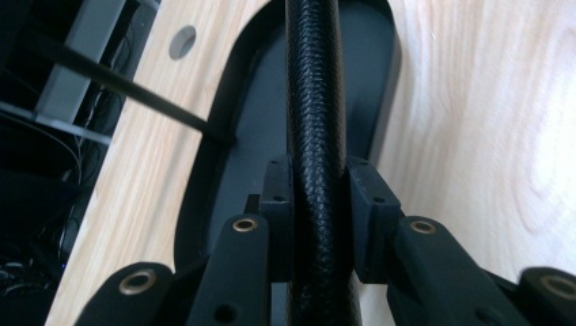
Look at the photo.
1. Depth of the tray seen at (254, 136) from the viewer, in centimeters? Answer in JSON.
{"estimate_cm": 27.9}
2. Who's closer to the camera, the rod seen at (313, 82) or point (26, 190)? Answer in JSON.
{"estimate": "rod seen at (313, 82)"}
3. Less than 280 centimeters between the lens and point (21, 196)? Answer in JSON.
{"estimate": true}
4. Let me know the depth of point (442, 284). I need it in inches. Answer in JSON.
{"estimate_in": 2.1}
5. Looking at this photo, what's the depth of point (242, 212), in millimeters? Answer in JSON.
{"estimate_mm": 264}
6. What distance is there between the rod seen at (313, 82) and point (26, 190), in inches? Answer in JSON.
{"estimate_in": 63.1}
